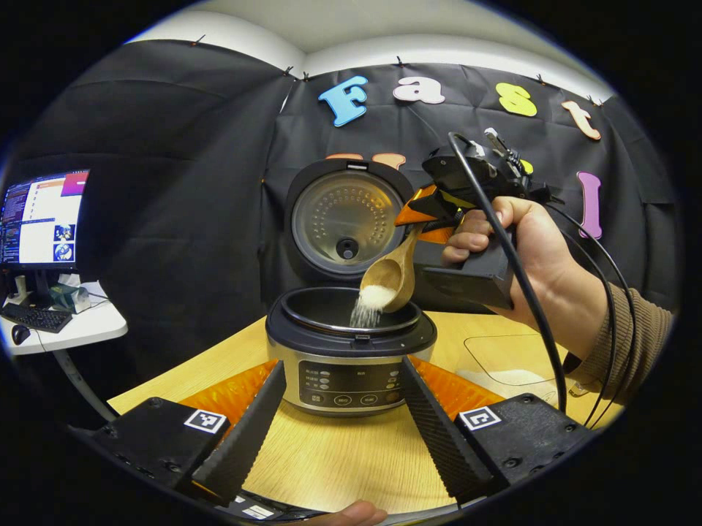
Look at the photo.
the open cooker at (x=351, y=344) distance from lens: 20.7 cm
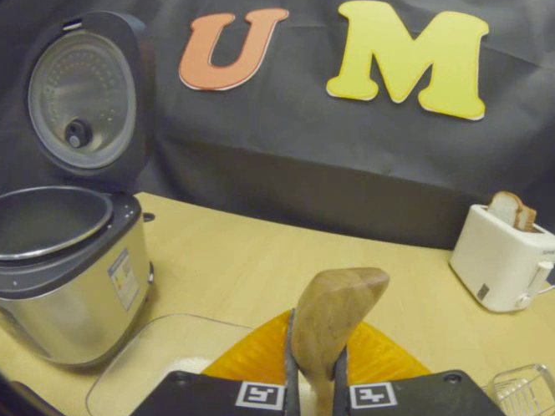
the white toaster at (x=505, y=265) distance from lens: 32.5 cm
